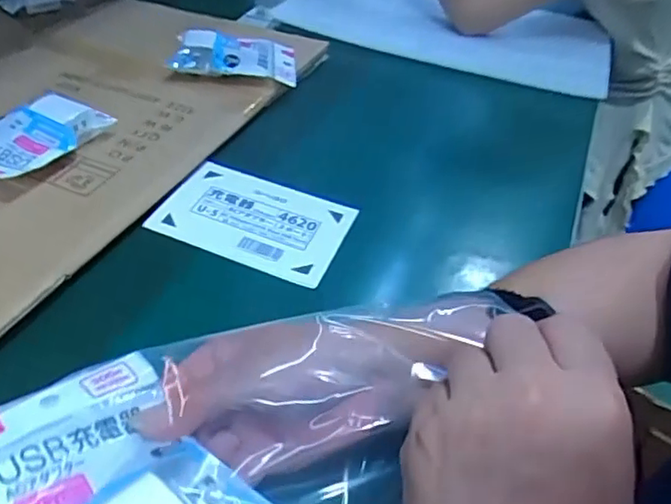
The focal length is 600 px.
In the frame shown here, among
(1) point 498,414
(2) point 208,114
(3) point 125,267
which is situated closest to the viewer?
(1) point 498,414

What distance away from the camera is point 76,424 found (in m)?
0.245

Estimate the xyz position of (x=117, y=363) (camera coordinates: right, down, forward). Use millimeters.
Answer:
(-108, 55, 280)

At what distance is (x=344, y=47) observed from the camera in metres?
0.764

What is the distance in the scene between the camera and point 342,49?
2.483 ft

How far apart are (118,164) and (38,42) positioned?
0.289m

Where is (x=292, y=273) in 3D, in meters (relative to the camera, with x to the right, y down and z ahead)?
(-0.034, 0.017, 0.449)

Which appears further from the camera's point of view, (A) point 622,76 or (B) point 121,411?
(A) point 622,76

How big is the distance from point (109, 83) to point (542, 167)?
1.804 feet

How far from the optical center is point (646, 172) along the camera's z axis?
0.972m

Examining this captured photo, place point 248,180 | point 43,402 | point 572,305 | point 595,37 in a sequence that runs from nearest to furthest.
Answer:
point 43,402, point 572,305, point 248,180, point 595,37

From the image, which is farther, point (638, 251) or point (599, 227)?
point (599, 227)

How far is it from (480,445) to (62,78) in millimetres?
597

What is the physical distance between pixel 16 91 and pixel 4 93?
0.013 metres

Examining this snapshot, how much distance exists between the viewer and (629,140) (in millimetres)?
927

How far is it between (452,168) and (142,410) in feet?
1.986

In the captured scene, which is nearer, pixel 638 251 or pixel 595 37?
pixel 638 251

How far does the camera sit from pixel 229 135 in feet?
1.897

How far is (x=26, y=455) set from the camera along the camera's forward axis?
0.225m

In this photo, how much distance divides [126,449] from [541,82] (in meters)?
0.644

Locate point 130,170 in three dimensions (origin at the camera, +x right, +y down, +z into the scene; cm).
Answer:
(-17.7, -6.9, 49.6)

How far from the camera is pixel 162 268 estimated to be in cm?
43.0

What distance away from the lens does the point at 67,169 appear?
48.1 cm
